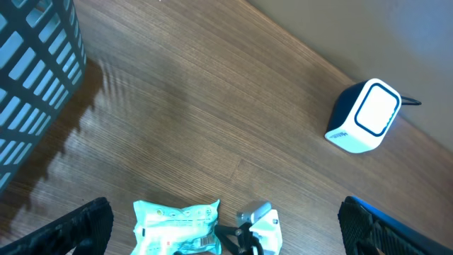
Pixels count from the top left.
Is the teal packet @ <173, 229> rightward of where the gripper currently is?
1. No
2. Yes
1
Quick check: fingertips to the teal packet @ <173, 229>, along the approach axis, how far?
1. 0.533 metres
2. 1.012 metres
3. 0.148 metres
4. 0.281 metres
3
